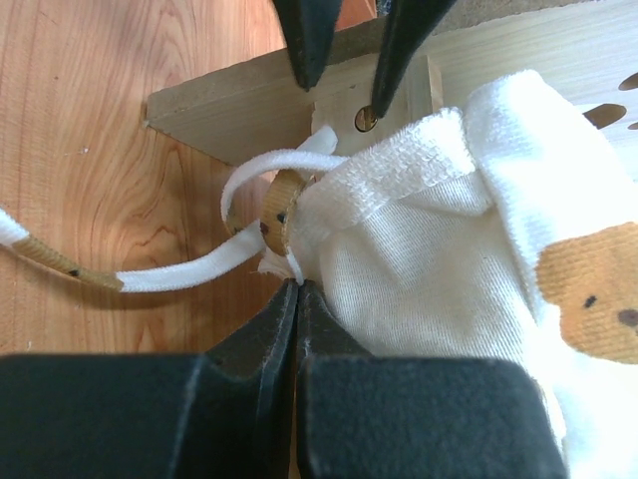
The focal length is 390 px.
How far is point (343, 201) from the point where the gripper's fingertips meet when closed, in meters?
0.055

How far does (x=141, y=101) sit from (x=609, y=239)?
17.5cm

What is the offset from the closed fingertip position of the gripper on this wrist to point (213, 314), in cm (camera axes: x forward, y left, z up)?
(4.9, 4.6, -2.0)

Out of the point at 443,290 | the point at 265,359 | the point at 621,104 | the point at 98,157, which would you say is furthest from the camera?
the point at 621,104

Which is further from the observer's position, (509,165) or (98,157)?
(98,157)

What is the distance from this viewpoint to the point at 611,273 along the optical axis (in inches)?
3.44

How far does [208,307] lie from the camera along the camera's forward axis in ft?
0.642

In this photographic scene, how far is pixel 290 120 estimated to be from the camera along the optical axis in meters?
0.170

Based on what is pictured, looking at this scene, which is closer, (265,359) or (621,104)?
(265,359)

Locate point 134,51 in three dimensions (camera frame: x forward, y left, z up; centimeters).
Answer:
(16.8, 8.0, 8.1)

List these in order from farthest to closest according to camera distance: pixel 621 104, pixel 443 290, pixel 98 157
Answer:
pixel 621 104
pixel 98 157
pixel 443 290

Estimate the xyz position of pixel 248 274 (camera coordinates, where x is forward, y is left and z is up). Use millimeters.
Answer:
(232, 40, -23)

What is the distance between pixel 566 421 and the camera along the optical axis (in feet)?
0.280

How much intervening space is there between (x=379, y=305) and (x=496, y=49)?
0.301ft

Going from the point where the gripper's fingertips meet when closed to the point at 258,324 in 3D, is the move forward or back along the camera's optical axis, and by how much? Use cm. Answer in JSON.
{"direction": "back", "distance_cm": 5.3}

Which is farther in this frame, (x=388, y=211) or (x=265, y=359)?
(x=388, y=211)

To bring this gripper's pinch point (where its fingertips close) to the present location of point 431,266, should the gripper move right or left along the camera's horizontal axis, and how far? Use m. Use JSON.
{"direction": "right", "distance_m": 0.036}

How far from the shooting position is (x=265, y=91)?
0.147 m

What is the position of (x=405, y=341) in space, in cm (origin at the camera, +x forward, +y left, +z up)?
(9.9, -2.3, -2.7)

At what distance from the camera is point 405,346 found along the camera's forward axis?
9.9cm

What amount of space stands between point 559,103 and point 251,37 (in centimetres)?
22.9

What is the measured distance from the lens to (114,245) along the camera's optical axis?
0.149 meters

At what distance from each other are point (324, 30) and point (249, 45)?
0.164 meters

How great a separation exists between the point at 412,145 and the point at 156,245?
12.2 centimetres

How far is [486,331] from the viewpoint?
3.50 inches

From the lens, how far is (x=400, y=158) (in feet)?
0.314

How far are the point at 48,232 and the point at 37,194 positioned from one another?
1.3 centimetres
